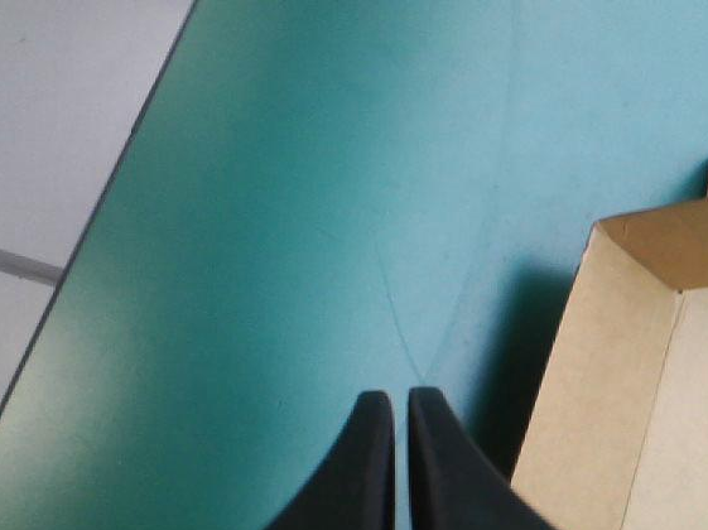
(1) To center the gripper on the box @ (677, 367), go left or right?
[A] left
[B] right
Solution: B
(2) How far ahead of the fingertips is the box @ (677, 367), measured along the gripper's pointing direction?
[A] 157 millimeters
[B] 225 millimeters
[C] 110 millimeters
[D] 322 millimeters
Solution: B
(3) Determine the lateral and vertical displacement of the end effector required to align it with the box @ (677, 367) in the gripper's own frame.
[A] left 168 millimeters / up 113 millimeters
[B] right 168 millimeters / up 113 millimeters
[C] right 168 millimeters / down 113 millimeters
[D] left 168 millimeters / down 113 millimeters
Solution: C
